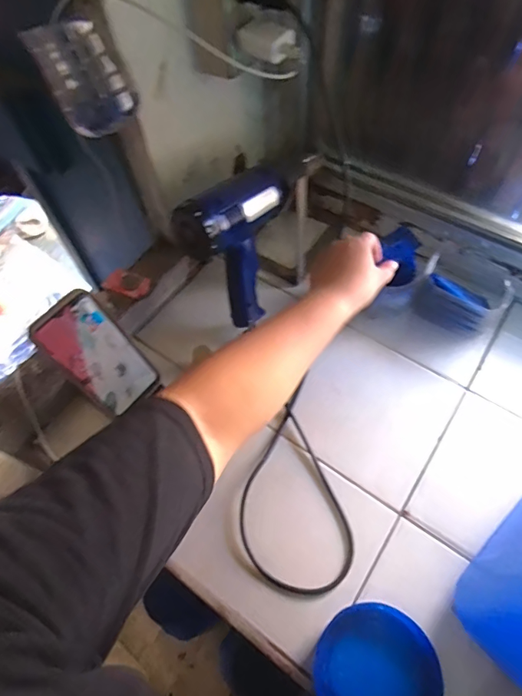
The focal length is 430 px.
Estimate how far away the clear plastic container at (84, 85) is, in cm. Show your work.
Edge pixels: (50, 22), (113, 133)
True size parallel to the image plane ~ 12.4 cm
Apparent size = sqrt((113 - 50)**2 + (133 - 22)**2) = 128 px
Depth = focal length * true size / apparent size = 430 * 12.4 / 128 = 41.7 cm
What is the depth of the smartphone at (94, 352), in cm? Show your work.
Edge pixels: (52, 307), (134, 403)
True size parallel to the image plane ~ 14.4 cm
Apparent size = sqrt((134 - 52)**2 + (403 - 307)**2) = 126 px
Depth = focal length * true size / apparent size = 430 * 14.4 / 126 = 49.1 cm
